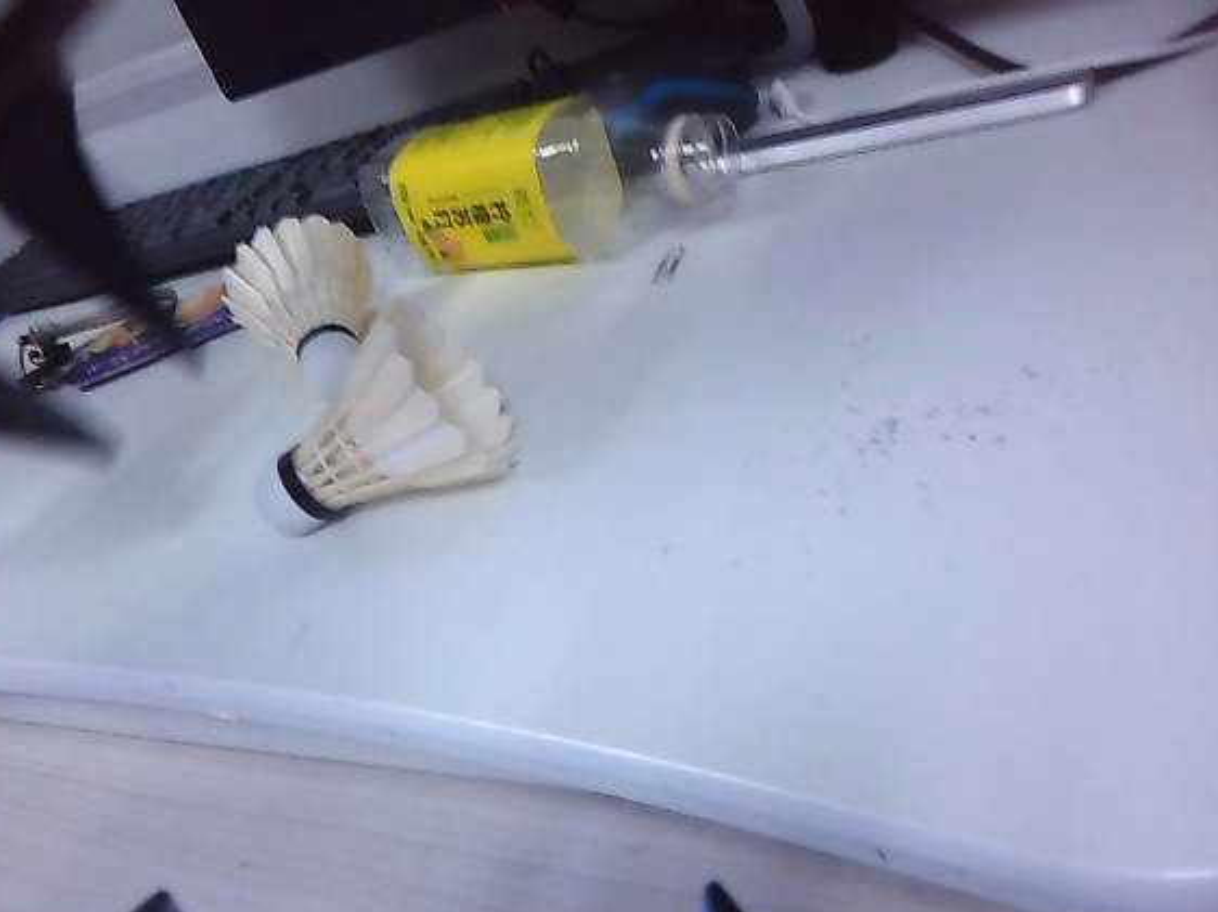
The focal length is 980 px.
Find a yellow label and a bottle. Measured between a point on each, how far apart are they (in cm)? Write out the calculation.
Yellow label: at (464, 178), depth ≈ 41.7 cm
Bottle: at (540, 183), depth ≈ 39.9 cm
Offset in the image plane ≈ 3.3 cm
Depth offset = 41.7 - 39.9 = 1.8 cm
Distance = √(offset in the image plane² + depth offset²) = √(3.3² + 1.8²) = 3.8 cm
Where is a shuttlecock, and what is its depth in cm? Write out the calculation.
Position in the image: (300, 282)
Opposite edges: (267, 339), (361, 243)
Size in pixels = √((361 - 267)² + (339 - 243)²) = 134 px
True size ≈ 6.2 cm
Distance = focal length × true size / size in pixels = 980 × 6.2 / 134 = 45.3 cm
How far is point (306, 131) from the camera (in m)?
0.686
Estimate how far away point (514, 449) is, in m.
0.326
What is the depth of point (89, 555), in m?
0.381
